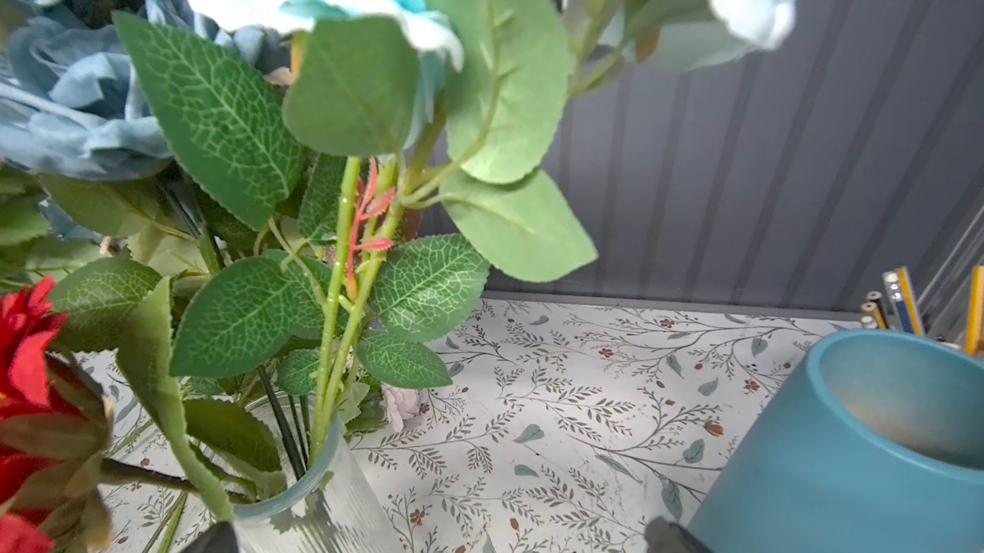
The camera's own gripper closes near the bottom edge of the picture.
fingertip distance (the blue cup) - 6.5 in
